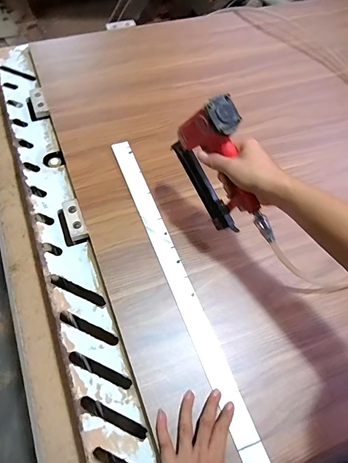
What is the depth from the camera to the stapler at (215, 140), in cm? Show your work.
Opposite edges: (199, 110), (255, 213)
Physical size across the view ≈ 21.4 cm
Size in the image = sqrt((255 - 199)^2 + (213 - 110)^2) = 117 px
Focal length ≈ 330 px
Depth = focal length * physical size / size in the image = 330 * 21.4 / 117 = 60.4 cm
